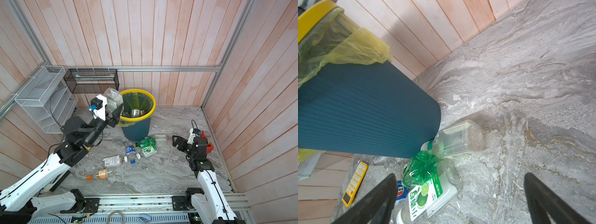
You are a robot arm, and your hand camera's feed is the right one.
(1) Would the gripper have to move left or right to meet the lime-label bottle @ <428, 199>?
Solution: left
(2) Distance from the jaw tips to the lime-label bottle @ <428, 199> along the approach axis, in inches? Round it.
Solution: approx. 3 inches
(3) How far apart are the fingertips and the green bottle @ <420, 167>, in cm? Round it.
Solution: approx. 17 centimetres
